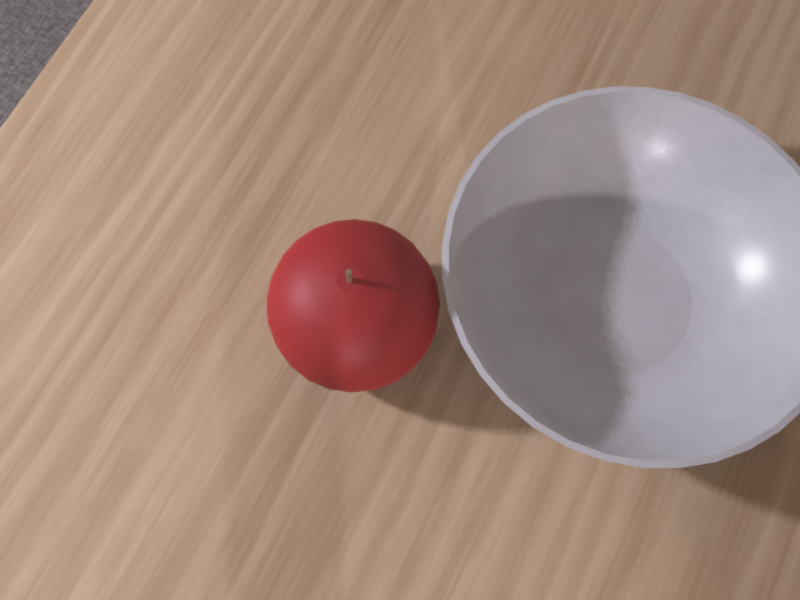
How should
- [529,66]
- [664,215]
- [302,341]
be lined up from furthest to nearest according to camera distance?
[529,66], [664,215], [302,341]

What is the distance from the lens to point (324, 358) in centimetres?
36.2

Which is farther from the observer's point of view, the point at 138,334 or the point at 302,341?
the point at 138,334

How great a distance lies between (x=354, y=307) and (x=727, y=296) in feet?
0.629

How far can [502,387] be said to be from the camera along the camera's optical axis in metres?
0.370

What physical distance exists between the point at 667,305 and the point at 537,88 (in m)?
0.137

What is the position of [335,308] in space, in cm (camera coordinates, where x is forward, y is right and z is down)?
(35.6, -2.7, 0.4)

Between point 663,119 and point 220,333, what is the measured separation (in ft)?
0.786

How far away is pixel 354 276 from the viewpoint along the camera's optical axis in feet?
1.175

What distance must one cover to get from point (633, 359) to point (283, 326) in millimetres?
172

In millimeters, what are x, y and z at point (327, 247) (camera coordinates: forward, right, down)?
(366, -31, -22)

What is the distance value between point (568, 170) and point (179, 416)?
226mm

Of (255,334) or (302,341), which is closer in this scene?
(302,341)

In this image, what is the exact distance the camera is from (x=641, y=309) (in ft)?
1.398

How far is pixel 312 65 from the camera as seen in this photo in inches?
18.56

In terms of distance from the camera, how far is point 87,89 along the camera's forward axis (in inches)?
18.34

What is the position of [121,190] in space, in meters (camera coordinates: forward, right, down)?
(0.448, -0.145, -0.057)

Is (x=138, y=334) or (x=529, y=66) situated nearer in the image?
(x=138, y=334)

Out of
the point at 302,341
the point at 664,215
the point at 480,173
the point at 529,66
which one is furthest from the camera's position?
the point at 529,66

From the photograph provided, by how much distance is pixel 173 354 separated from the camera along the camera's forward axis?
0.422 m

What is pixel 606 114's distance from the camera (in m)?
0.417

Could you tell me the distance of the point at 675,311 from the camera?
42.6 cm

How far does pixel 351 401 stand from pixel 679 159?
0.659 feet
